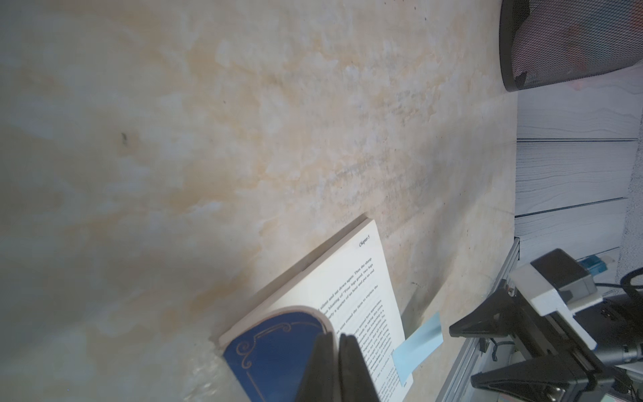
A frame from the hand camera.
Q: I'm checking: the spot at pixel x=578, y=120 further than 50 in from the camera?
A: no
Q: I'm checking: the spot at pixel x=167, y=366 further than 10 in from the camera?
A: no
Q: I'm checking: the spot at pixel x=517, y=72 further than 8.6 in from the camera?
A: yes
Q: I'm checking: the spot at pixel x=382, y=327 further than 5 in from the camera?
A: yes
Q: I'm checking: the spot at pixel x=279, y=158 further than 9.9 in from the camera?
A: no
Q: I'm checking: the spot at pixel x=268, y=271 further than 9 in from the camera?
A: no
